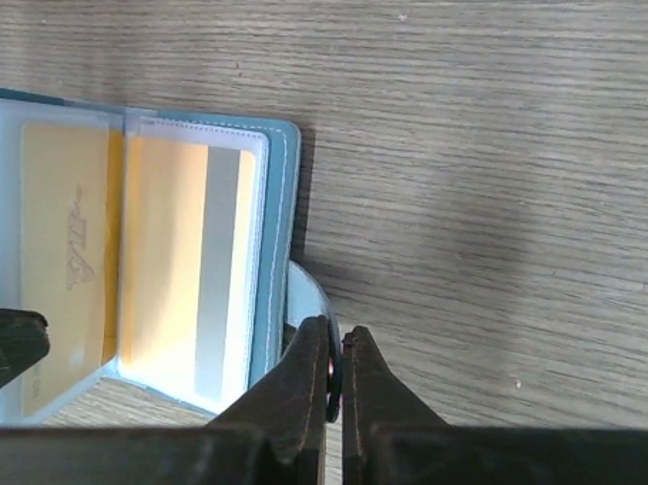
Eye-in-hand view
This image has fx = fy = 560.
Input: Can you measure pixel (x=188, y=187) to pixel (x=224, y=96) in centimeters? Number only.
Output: 3.2
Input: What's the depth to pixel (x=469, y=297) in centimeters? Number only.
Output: 16.2
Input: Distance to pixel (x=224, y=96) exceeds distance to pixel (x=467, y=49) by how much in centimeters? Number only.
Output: 3.3
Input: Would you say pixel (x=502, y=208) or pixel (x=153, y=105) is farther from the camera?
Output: pixel (x=153, y=105)
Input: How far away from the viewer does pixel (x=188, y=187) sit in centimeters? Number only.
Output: 18.6
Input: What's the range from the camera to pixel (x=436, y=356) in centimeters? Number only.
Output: 16.8
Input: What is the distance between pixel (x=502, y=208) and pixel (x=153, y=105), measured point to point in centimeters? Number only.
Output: 12.5
